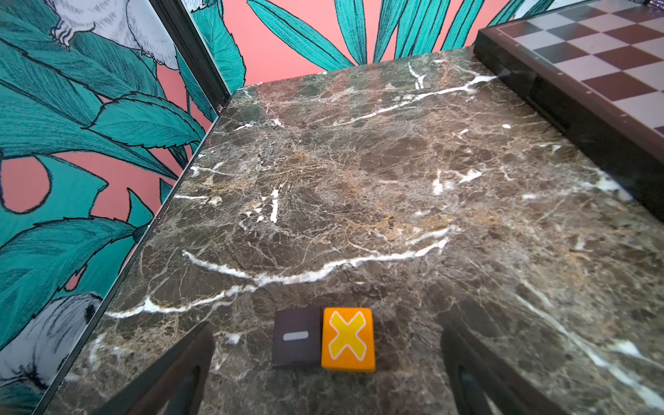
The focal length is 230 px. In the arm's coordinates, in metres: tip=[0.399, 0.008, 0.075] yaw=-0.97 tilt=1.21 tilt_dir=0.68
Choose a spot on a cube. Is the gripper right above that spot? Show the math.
Cube: pixel (347, 353)
Spot straight below the gripper: (341, 354)
Gap right in the image ≈ 0.003 m
Gap up in the image ≈ 0.001 m
Image right, in the arm's axes = (cos(yaw), sin(yaw)) = (cos(-0.97), sin(-0.97)) = (0.565, -0.825)
Image up, in the arm's axes = (-sin(yaw), cos(yaw)) = (0.825, 0.565)
Move = gap right × image right + gap up × image up = 0.003 × (0.565, -0.825) + 0.001 × (0.825, 0.565) = (0.003, -0.002) m
New position = tip + move = (0.399, 0.008) + (0.003, -0.002) = (0.402, 0.006) m
Length of the move = √(0.003² + (-0.002)²) = 0.004 m
Lined up (within 0.02 m)? 0.004 < 0.02, so yes
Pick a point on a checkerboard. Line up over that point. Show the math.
Checkerboard: pixel (600, 40)
Spot straight below the gripper: (341, 354)
Gap right in the image ≈ 0.261 m
Gap up in the image ≈ 0.223 m
Image right, in the arm's axes = (cos(yaw), sin(yaw)) = (cos(-0.97), sin(-0.97)) = (0.565, -0.825)
Image up, in the arm's axes = (-sin(yaw), cos(yaw)) = (0.825, 0.565)
Move = gap right × image right + gap up × image up = 0.261 × (0.565, -0.825) + 0.223 × (0.825, 0.565) = (0.331, -0.089) m
New position = tip + move = (0.399, 0.008) + (0.331, -0.089) = (0.730, -0.081) m
Length of the move = √(0.331² + (-0.089)²) = 0.343 m
Already lined up (within 0.02 m)? 0.343 ≥ 0.02, so no
